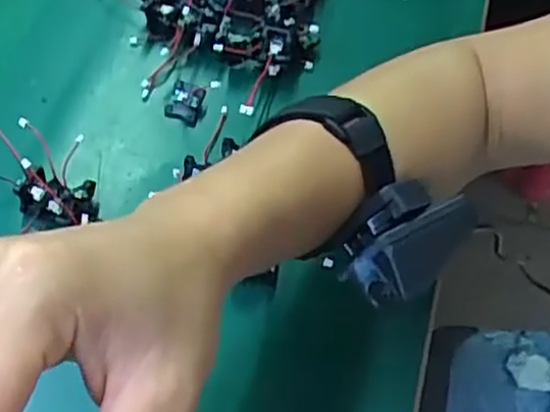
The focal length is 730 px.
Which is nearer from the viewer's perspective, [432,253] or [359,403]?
[432,253]

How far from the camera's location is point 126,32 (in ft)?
1.650

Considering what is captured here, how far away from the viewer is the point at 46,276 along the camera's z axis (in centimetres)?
18.0

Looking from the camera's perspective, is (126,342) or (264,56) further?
(264,56)

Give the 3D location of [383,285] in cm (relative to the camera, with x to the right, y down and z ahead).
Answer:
(4.4, 3.2, 30.4)

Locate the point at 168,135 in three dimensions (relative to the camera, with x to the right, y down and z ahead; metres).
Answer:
(-0.068, -0.045, 0.461)

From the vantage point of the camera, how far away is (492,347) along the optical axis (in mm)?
501

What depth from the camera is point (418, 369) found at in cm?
39.4

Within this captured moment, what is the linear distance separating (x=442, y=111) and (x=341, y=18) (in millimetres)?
174

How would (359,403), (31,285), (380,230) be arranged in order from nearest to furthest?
1. (31,285)
2. (380,230)
3. (359,403)

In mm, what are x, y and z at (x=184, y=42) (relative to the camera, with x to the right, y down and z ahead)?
(-62, -112, 492)

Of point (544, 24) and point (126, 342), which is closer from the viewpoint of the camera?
point (126, 342)

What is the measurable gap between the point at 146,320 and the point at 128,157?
26.0 cm

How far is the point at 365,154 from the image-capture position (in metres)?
0.320

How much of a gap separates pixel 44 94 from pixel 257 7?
0.162 metres

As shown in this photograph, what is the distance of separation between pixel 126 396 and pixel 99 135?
27.9cm

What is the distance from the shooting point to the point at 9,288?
0.176 metres

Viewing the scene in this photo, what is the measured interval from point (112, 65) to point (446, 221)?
10.32 inches

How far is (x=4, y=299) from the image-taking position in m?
0.174

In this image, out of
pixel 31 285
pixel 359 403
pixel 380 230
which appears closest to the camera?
pixel 31 285

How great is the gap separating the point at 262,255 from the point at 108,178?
0.597 feet

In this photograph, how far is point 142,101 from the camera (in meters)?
0.472

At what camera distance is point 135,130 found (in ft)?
1.497
